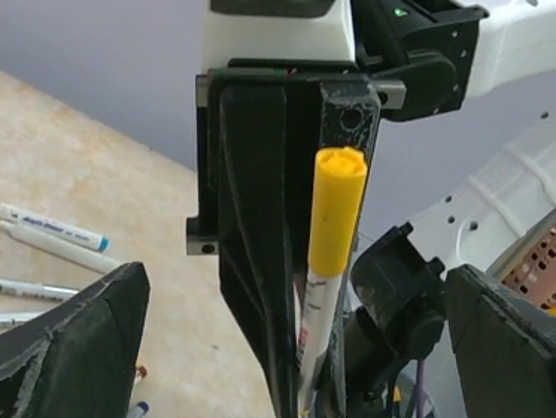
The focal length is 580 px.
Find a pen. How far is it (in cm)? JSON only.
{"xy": [9, 212], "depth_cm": 47.3}
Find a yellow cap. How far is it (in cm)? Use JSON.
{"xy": [340, 167], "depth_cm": 13.5}
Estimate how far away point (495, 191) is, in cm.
45.7
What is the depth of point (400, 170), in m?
0.80
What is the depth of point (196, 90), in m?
0.22
